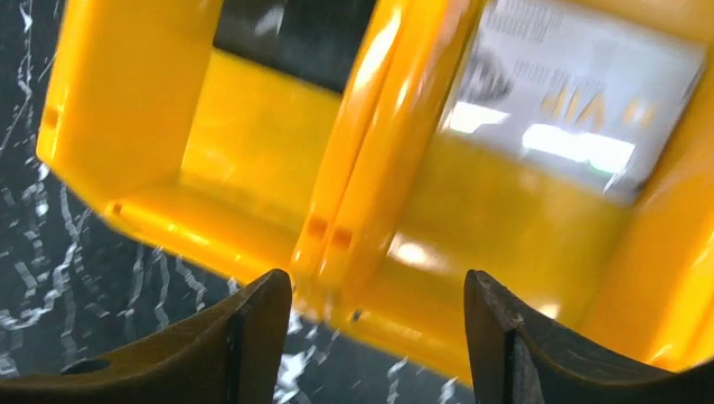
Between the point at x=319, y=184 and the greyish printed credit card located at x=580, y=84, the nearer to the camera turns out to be the point at x=319, y=184.
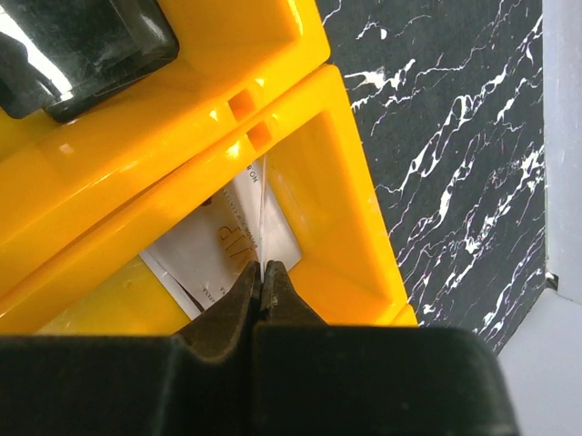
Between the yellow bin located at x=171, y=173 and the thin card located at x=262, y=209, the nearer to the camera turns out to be the yellow bin.
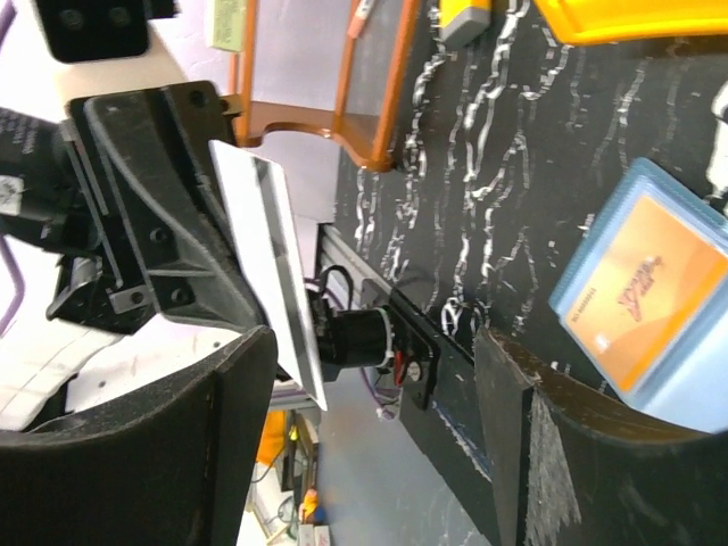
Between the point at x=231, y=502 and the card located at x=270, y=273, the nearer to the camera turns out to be the point at x=231, y=502.
